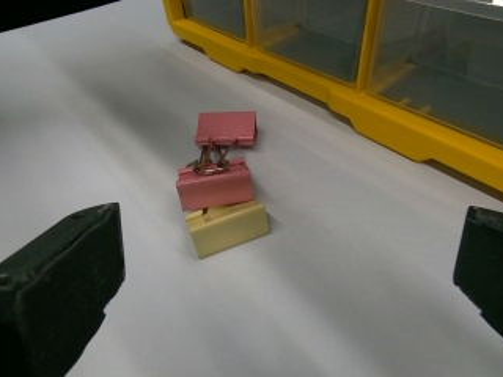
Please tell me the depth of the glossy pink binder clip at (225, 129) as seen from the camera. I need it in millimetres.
240 millimetres from the camera.
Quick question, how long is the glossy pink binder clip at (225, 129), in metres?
Probably 0.042 metres.
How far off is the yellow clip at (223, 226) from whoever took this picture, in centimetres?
Around 18.0 centimetres.
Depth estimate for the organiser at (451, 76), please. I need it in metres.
I'd say 0.192 metres.
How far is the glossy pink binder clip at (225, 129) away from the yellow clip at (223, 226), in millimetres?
Around 86 millimetres.
